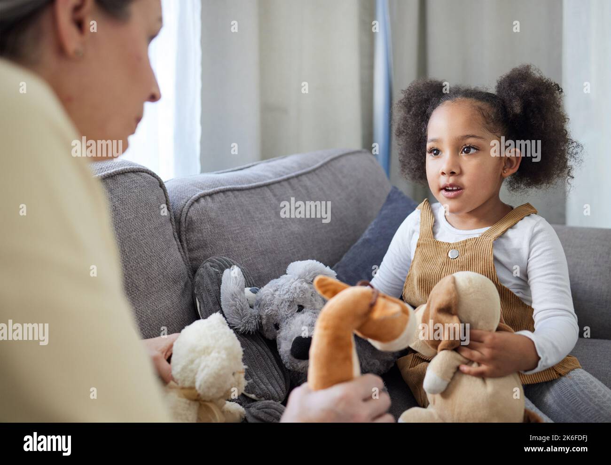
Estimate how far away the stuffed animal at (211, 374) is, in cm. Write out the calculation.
Opposite edges: (215, 312), (215, 422)
Actual size: about 16.1 cm
Apparent size = 422 - 312 = 110 px
Focal length: about 530 px
Depth = focal length * actual size / apparent size = 530 * 16.1 / 110 = 77.6 cm
